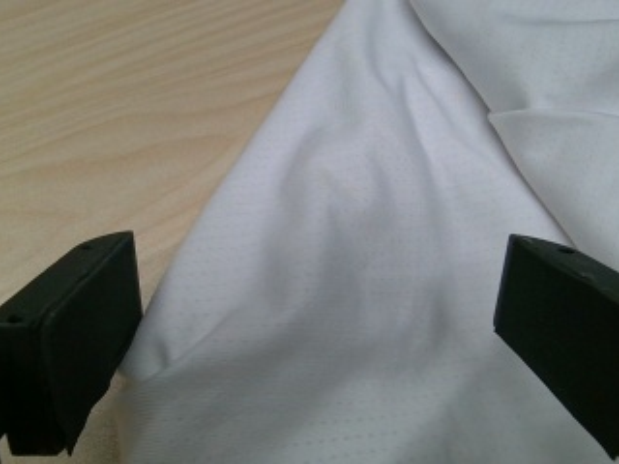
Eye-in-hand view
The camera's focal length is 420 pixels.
[INFO] pixel column 324, row 252 observed depth: 121 millimeters
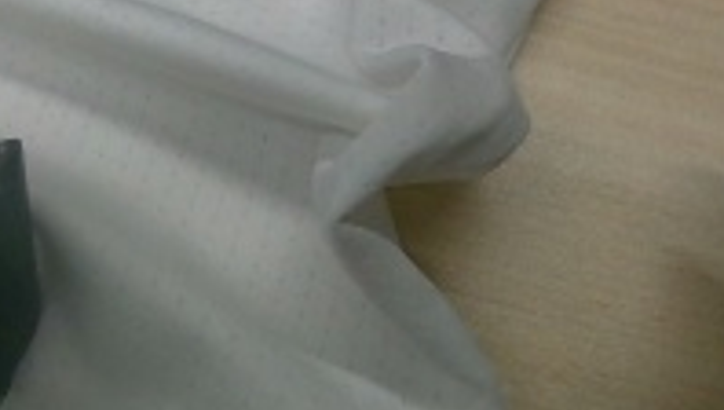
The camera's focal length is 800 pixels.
[INFO] pixel column 568, row 53 observed depth: 120 millimeters
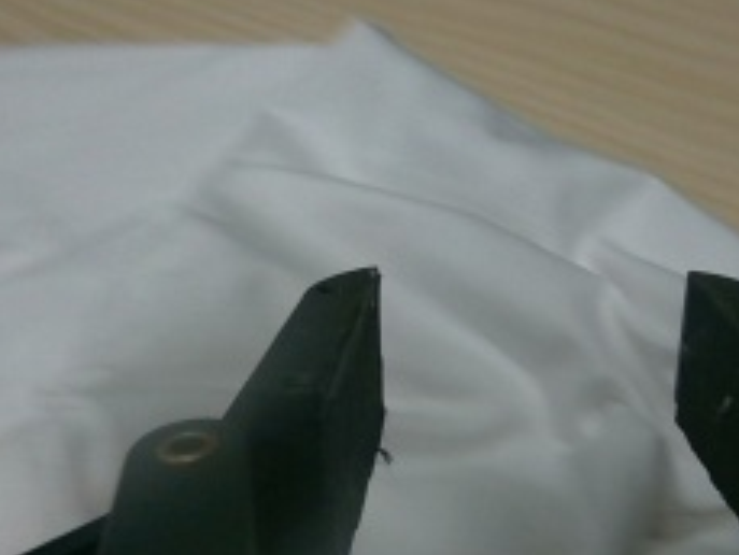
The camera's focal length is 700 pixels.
[INFO] pixel column 72, row 404 observed depth: 180 millimeters
